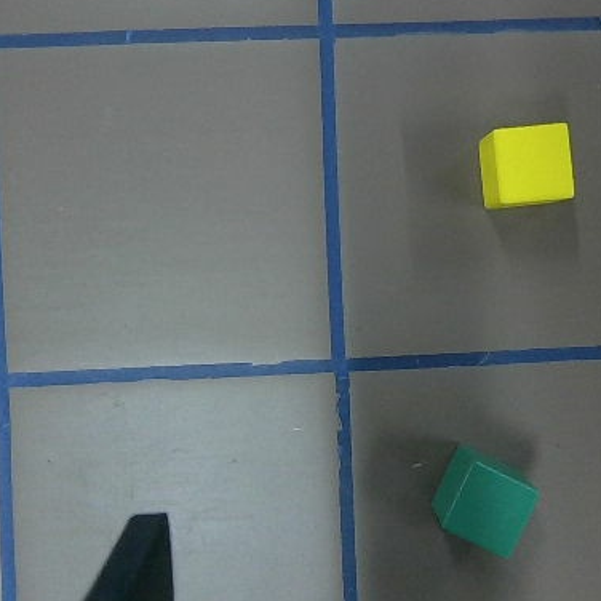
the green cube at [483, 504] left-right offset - Right 0.08 m.
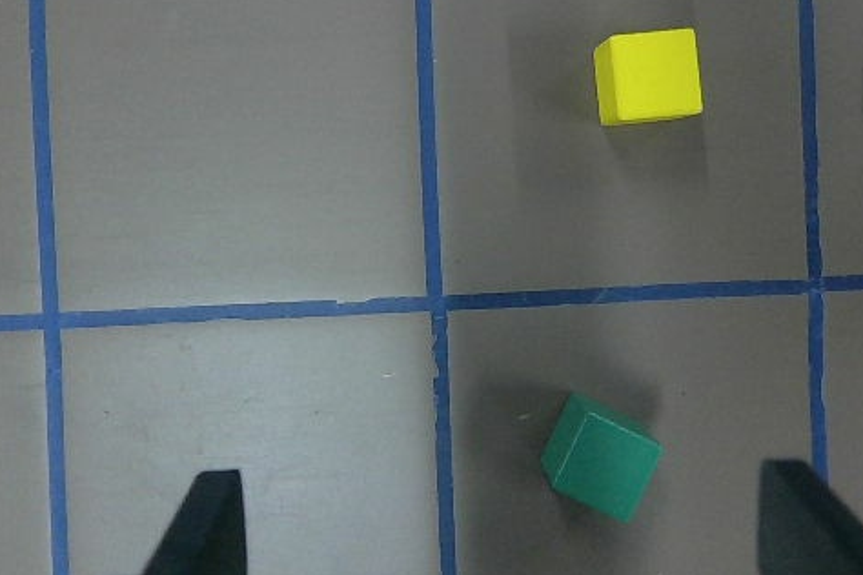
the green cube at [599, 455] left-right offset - Right 0.08 m.
